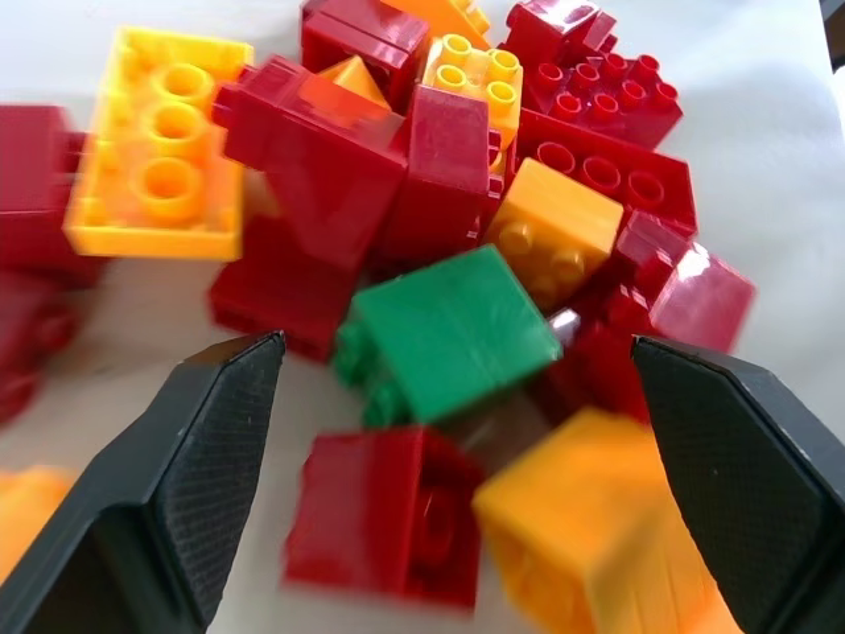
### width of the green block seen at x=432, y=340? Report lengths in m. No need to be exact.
Close to 0.03 m.

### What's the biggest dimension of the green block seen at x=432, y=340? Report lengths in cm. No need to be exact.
About 5 cm, I think.

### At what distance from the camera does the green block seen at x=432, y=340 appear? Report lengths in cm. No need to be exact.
Estimated at 11 cm.

